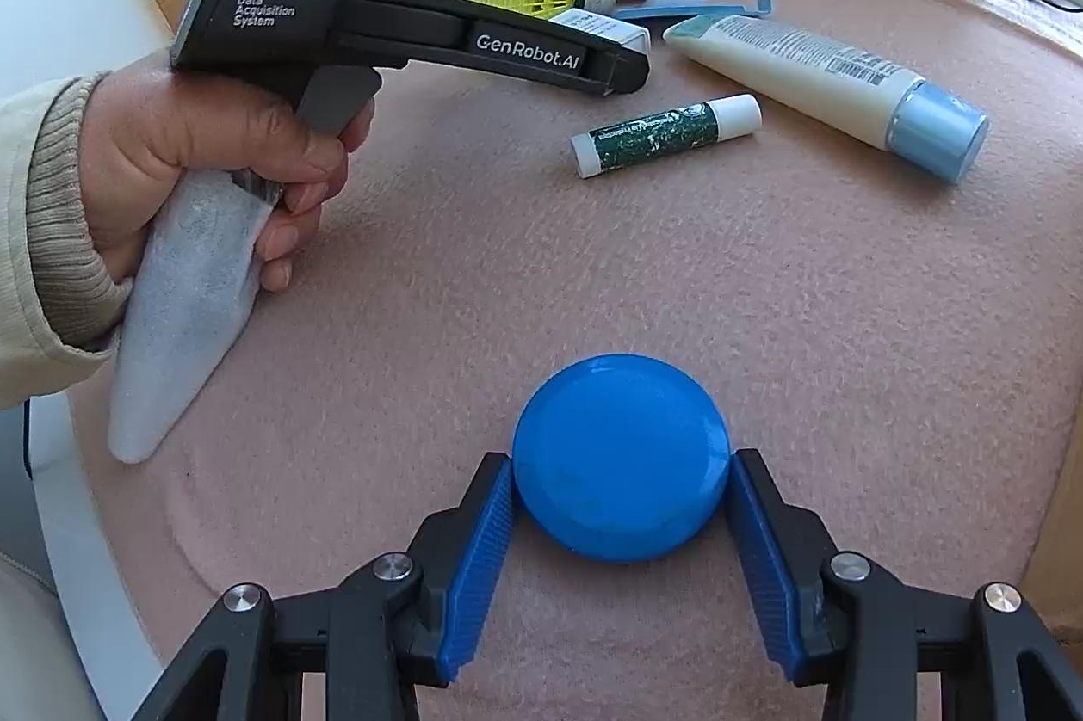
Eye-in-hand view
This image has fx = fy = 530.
**Question:** Let's figure out how wide the blue lid near column 618, row 447 is. Round it.
**Answer:** approx. 5 cm

**Question:** The blue lid near column 618, row 447 is how far from the camera? Round it.
**Answer:** approx. 11 cm

